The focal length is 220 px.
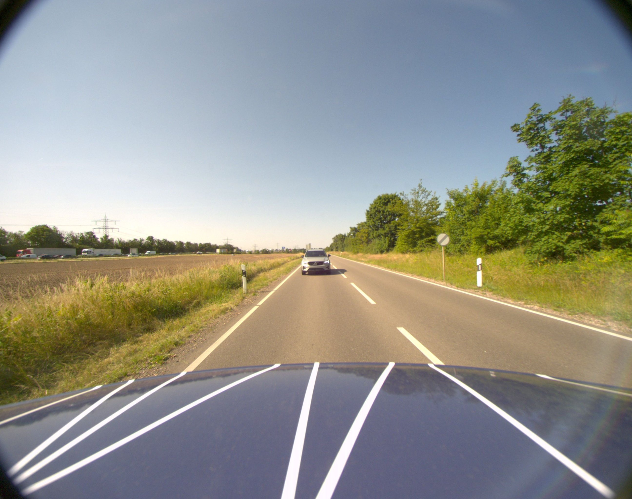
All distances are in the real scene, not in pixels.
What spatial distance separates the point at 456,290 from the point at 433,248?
11631 millimetres

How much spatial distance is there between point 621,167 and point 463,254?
8.34m

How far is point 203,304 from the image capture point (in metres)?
7.69

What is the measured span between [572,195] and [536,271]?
310 centimetres

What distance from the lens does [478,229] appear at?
13.6 metres

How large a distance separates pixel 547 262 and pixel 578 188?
2818 millimetres

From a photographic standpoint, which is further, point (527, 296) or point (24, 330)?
point (527, 296)

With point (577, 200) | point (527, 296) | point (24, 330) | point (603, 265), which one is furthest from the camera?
point (577, 200)

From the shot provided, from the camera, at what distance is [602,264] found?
24.5ft

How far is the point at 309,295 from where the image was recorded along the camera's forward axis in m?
8.25

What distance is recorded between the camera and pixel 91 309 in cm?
489

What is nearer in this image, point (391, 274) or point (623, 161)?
point (623, 161)

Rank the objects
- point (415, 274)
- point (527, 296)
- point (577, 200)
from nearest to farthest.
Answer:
point (527, 296)
point (577, 200)
point (415, 274)

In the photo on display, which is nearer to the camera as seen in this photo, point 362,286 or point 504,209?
point 362,286

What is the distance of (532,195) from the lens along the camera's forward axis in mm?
9391

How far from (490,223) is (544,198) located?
14.0ft

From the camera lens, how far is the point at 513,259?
1066 cm

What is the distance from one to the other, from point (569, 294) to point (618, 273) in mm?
2888

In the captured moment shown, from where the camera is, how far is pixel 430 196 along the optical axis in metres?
22.6

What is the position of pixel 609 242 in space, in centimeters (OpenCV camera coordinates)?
(973, -30, 740)

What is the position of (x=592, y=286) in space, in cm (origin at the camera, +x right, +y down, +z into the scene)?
(798, 101, 644)

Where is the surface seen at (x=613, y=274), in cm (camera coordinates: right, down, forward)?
(852, 66, 639)

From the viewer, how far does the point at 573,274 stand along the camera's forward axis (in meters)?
7.32
